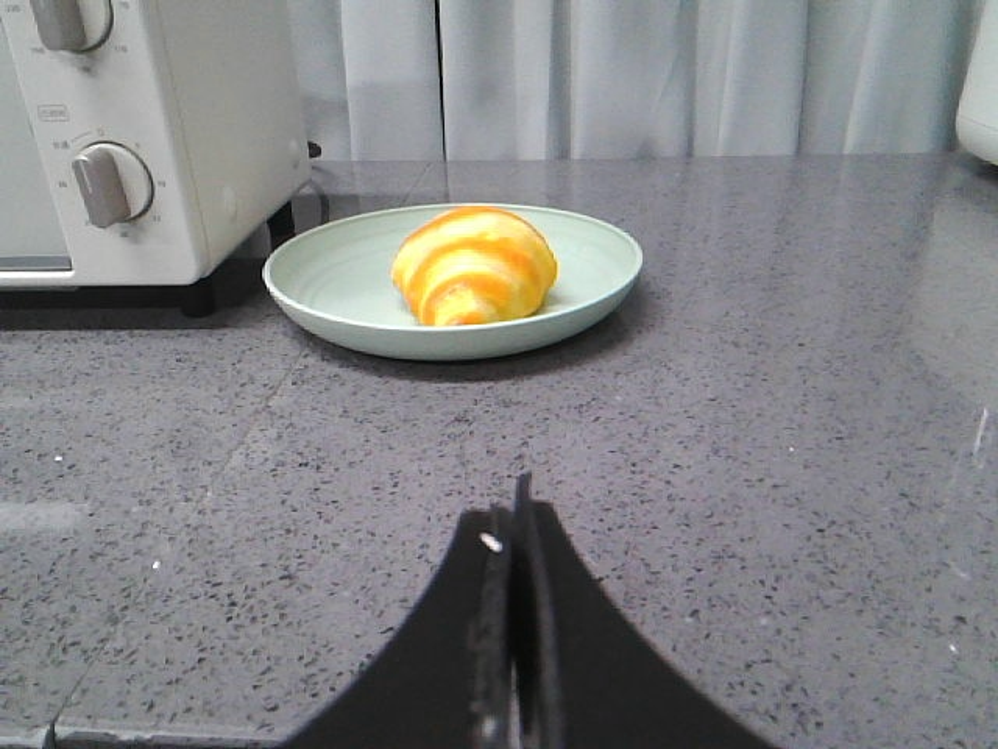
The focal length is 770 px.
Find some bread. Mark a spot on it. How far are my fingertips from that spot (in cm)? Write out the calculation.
Where the fingertips would meet: at (513, 567), depth ≈ 11.7 cm
Bread: at (476, 266), depth ≈ 35.6 cm
Forward = object depth - fingertip depth = 35.6 - 11.7 = 23.9 cm
Right of the fingertips ≈ -1.1 cm
Down from the fingertips ≈ -7.4 cm
Straight-line distance = √(forward² + right² + down²) = √(23.9² + (-1.1)² + (-7.4)²) = 25.0 cm
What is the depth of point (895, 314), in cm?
39.1
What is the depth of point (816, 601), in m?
0.216
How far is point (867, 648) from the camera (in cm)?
20.1
